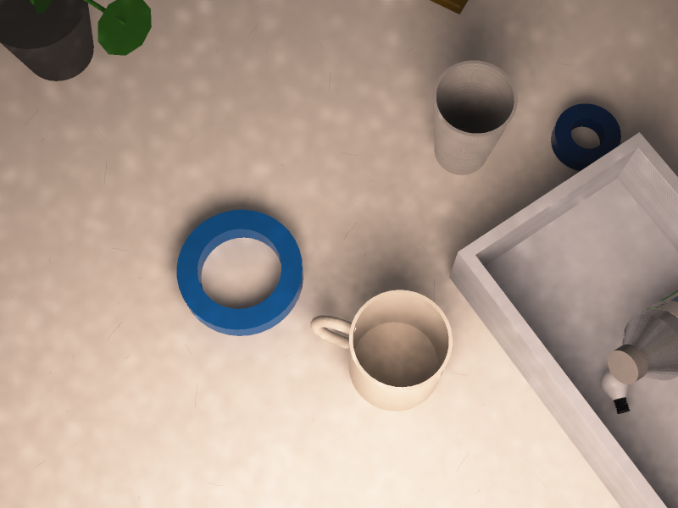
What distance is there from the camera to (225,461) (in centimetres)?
86.9

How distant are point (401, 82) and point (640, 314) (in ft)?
1.082

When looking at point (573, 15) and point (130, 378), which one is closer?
point (130, 378)

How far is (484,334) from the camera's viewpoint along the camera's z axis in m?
0.904

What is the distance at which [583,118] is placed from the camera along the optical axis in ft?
3.119

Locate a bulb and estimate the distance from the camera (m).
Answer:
(615, 391), 0.864 m

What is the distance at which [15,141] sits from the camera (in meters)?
0.967

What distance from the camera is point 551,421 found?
0.879 metres

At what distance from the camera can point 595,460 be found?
84.2 cm

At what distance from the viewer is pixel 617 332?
0.901m

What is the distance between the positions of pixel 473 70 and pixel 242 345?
32.1 cm

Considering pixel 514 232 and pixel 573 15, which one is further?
pixel 573 15

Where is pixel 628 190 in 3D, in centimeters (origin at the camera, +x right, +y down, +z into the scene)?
(27.4, -6.1, 94.1)

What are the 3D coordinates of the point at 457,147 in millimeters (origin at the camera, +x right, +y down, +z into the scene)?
(105, -94, 882)

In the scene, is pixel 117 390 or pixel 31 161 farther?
pixel 31 161

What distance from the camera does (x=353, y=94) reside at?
98.1 centimetres

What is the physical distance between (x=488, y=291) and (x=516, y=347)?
5.9 centimetres

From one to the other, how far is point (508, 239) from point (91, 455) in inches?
16.27
